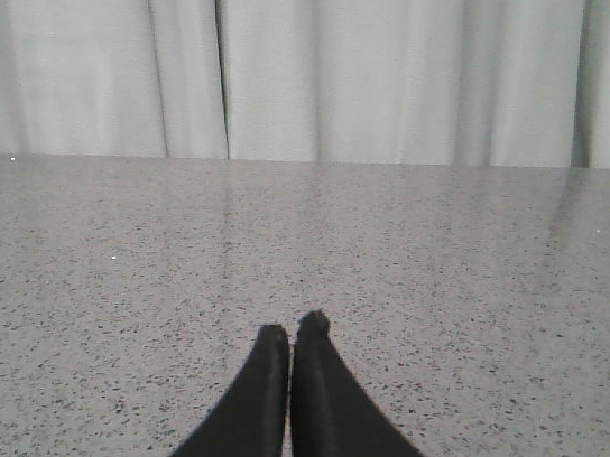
### Please tell me the depth of the point at (11, 111) as seen from the camera. In metres, please. Just the number.
0.618

### How far does the camera sit from the point at (529, 12), in metres? Just the number.
0.570

### For this image, determine the depth of the point at (370, 132). In metres, please. Just the number.
0.630

### How far would I have to move to get from the point at (11, 111) to the point at (370, 132) in a straight line, in metres? Just the number.
0.407

